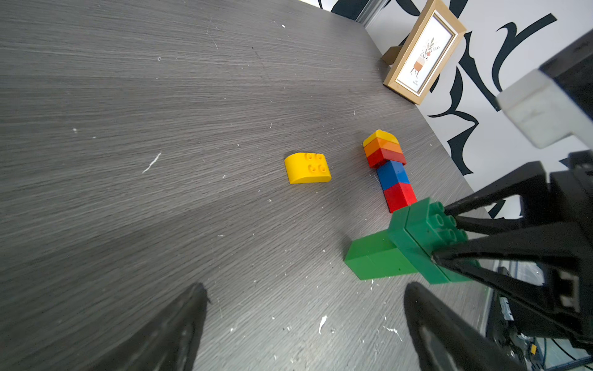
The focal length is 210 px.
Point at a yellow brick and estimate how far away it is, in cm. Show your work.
Pixel: (307, 169)
Edge pixels: (307, 153), (308, 182)
Apparent size = √((308 - 307)² + (182 - 153)²) = 29 px
Real size ≈ 3.5 cm
Depth = focal length · real size / apparent size = 210 · 3.5 / 29 = 25.3 cm
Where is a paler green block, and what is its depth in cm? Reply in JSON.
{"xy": [373, 259], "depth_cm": 21.4}
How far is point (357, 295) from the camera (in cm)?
23.6
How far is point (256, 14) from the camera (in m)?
0.383
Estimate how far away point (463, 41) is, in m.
0.590
